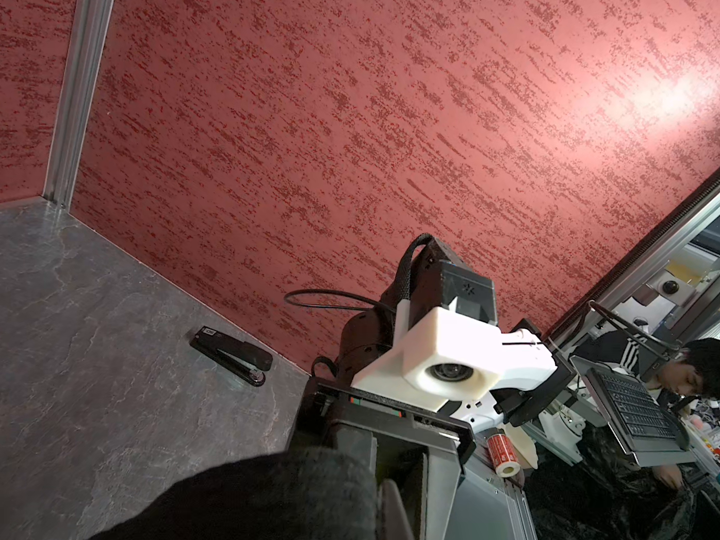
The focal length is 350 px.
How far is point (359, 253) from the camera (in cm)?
71.4
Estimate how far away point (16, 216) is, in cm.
62.1
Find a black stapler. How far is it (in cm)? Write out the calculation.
Pixel: (230, 351)
Edge pixels: (199, 330), (263, 370)
Apparent size = √((263 − 199)² + (370 − 330)²) = 75 px
Real size ≈ 13.7 cm
Depth = focal length × real size ÷ apparent size = 350 × 13.7 ÷ 75 = 63.9 cm
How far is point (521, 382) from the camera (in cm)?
45.4
